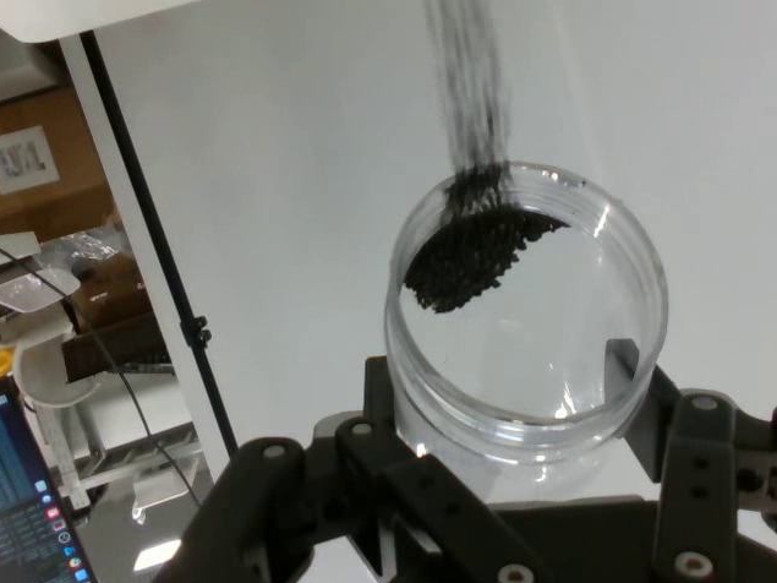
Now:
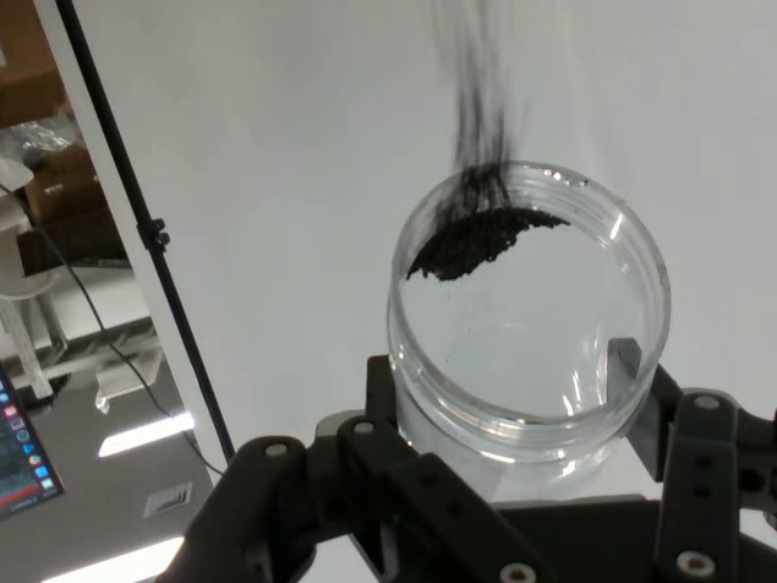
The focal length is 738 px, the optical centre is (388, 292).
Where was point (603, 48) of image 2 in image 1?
[624, 140]
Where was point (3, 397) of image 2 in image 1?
[46, 498]
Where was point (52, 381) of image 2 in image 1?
[89, 491]
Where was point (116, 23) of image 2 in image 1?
[163, 138]
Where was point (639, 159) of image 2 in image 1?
[668, 244]
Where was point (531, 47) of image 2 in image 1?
[554, 142]
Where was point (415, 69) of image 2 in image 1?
[443, 167]
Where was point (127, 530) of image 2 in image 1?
out of view
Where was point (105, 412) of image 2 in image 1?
[141, 522]
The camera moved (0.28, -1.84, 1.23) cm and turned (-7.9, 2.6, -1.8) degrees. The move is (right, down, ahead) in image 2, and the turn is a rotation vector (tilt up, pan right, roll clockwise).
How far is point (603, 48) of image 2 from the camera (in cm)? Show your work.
Match in image 1: (624, 140)
Lens distortion: small
Without the rotation = (624, 140) rotated by (7.9, -2.6, 1.8) degrees = (602, 40)
Disparity in y = 40 - 48 = -8 px, too small to triangulate
Depth by eye ~ 109.4 cm
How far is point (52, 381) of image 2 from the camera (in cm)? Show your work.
Match in image 1: (89, 491)
Lens distortion: small
Without the rotation = (89, 491) rotated by (7.9, -2.6, 1.8) degrees = (53, 378)
Disparity in y = 378 - 381 = -3 px, too small to triangulate
Depth by eye ~ 388.3 cm
